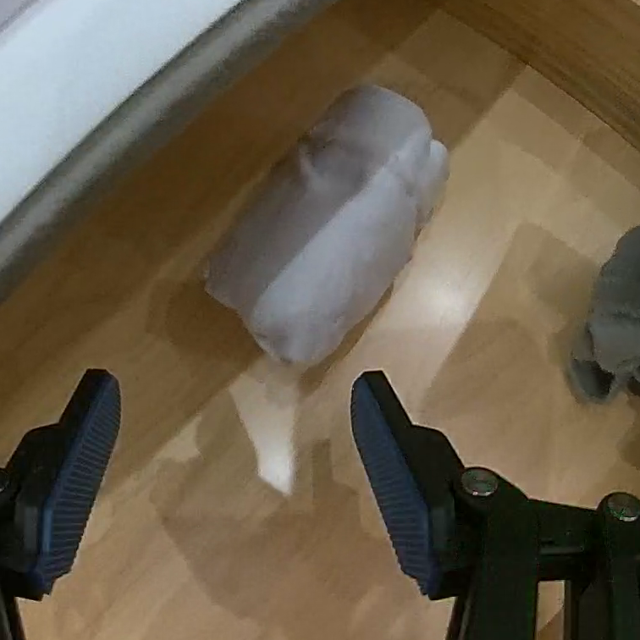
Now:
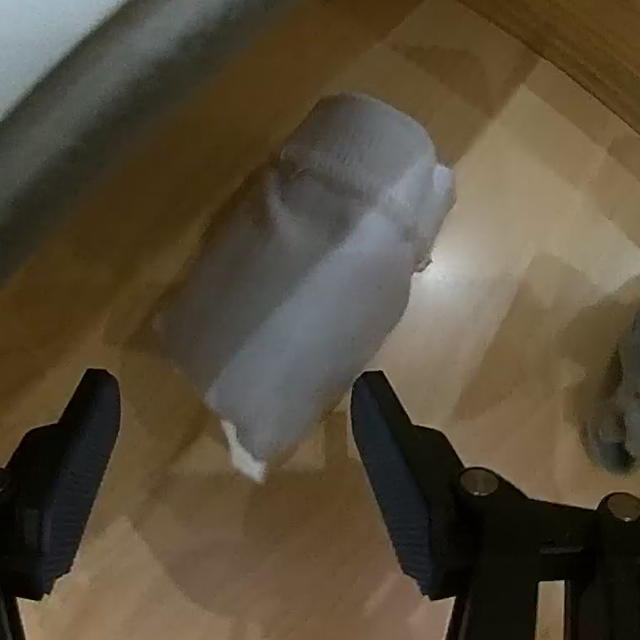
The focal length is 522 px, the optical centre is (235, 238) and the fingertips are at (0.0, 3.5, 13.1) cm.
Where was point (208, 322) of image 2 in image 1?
[248, 265]
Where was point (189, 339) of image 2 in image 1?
[235, 275]
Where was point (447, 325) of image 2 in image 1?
[445, 281]
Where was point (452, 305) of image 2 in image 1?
[449, 265]
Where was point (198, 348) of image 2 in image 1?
[243, 280]
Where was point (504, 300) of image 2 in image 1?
[494, 261]
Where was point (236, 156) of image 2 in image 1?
[273, 141]
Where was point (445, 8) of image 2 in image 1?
[446, 24]
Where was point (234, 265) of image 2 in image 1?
[275, 212]
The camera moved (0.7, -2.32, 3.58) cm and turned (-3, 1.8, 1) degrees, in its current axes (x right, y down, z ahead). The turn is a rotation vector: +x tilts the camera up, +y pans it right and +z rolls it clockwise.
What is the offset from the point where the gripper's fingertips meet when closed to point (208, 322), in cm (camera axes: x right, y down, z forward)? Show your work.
Match in image 1: (248, 265)
Lens distortion: small
Without the rotation = (248, 265) rotated by (3, -1.8, -1) degrees = (232, 238)
Disparity in y = 238 − 322 = -84 px
Pixels from centre = 238 − 238 = 0 px
Depth = (focal length × move down − pixels from centre × move ahead) ÷ disparity = (522 × (-2.32) − 0 × 3.58) ÷ (-84) = (-1211.04 − 0) ÷ (-84) = -1211.04 ÷ (-84) = 14.4 cm
Right of the camera = (x − centre x) × depth ÷ focal length = (208 − 235) × 14.4 ÷ 522 = -0.7 cm
Down from the camera = (y − centre y) × depth ÷ focal length = (322 − 238) × 14.4 ÷ 522 = 2.3 cm
Offset = (right, down, depth) − fingertips = (-0.7, 2.3, 14.4) − (0.0, 3.5, 13.1) = (-0.7, -1.2, 1.3) cm
Would the fingertips close on that exact spot? no
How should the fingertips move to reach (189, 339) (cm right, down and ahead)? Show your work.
Match in image 1: (235, 275)
Lens distortion: small
Without the rotation = (235, 275) rotated by (3, -1.8, -1) degrees = (219, 248)
Disparity in y = 248 − 339 = -91 px
Pixels from centre = 248 − 238 = 10 px
Depth = (focal length × move down − pixels from centre × move ahead) ÷ disparity = (522 × (-2.32) − 10 × 3.58) ÷ (-91) = (-1211.04 − 35.8) ÷ (-91) = -1246.84 ÷ (-91) = 13.7 cm
Right of the camera = (x − centre x) × depth ÷ focal length = (189 − 235) × 13.7 ÷ 522 = -1.2 cm
Down from the camera = (y − centre y) × depth ÷ focal length = (339 − 238) × 13.7 ÷ 522 = 2.7 cm
Offset = (right, down, depth) − fingertips = (-1.2, 2.7, 13.7) − (0.0, 3.5, 13.1) = (-1.2, -0.8, 0.6) cm
Would the fingertips close on that exact spot? maybe
